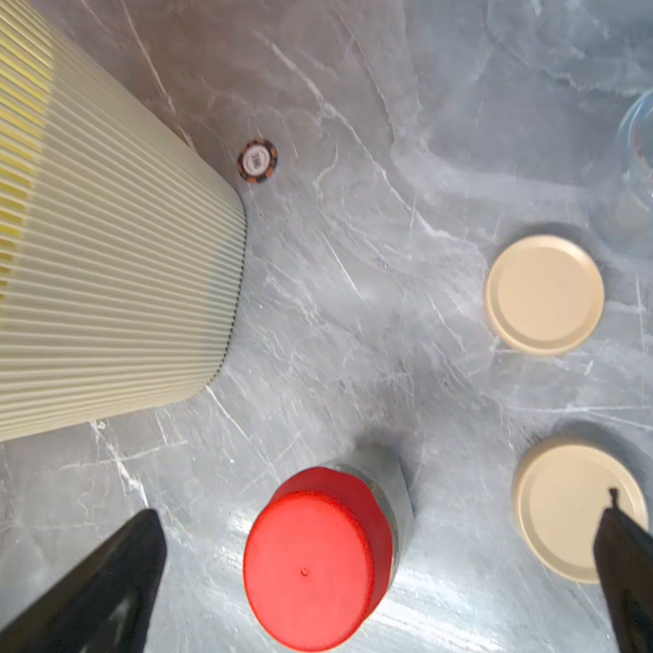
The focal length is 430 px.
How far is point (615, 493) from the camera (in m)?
0.280
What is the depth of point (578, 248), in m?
0.307
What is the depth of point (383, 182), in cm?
37.4
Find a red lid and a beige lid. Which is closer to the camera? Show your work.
Red lid: pixel (317, 566), depth ≈ 20.2 cm
Beige lid: pixel (566, 478), depth ≈ 28.8 cm
Compare the depths: 20.2 < 28.8
Closer: red lid
